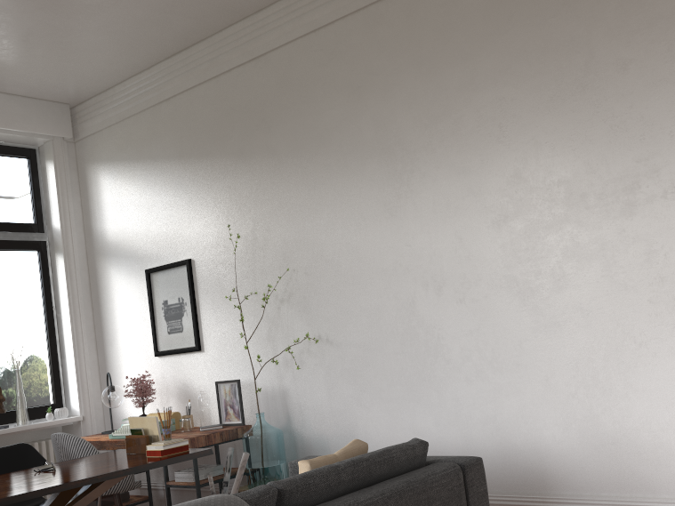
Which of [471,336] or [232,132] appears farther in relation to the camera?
[232,132]

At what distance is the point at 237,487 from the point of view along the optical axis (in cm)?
562

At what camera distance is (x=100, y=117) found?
25.5ft

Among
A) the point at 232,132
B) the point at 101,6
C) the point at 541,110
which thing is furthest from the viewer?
the point at 232,132

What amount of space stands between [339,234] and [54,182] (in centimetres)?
351

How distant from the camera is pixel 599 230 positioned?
4.60 meters

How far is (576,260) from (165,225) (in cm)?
388

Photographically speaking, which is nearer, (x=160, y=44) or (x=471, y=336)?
(x=471, y=336)

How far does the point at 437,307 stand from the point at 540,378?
33.4 inches

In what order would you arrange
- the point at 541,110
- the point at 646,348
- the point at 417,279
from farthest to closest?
the point at 417,279, the point at 541,110, the point at 646,348

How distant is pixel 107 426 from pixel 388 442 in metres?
3.47

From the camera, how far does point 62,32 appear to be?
20.7 feet

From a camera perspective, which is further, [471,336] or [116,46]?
[116,46]

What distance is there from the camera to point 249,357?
21.2 feet

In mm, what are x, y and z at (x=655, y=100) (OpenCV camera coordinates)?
(1755, -835, 4415)

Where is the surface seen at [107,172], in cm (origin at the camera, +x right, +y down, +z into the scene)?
(-224, -79, 774)

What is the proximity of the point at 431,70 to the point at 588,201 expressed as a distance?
143cm

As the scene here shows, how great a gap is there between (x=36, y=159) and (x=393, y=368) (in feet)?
15.1

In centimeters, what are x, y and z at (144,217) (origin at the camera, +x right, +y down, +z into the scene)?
(-179, -33, 736)

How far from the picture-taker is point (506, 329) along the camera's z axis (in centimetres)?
497

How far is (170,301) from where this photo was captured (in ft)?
23.3

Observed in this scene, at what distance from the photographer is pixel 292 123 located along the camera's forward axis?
617 centimetres

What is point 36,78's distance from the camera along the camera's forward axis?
23.6ft
